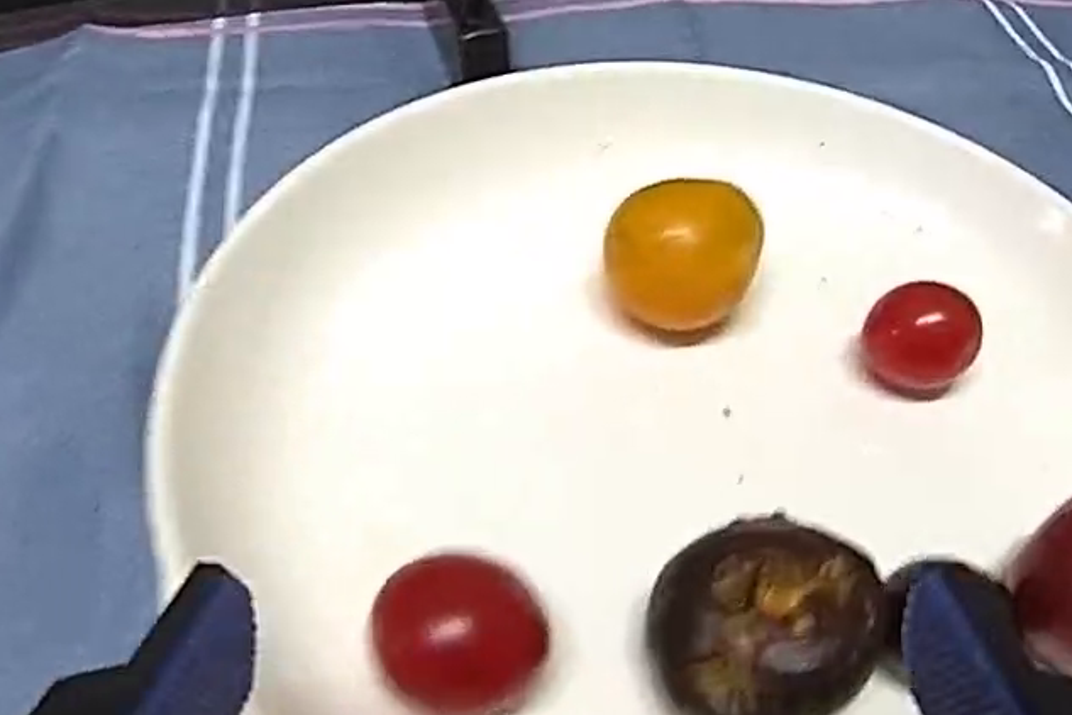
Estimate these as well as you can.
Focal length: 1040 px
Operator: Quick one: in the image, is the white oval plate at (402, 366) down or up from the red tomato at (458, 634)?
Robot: up
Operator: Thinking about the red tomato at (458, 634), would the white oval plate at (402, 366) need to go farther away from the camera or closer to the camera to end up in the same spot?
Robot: closer
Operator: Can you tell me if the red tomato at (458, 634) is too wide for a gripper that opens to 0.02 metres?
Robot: yes
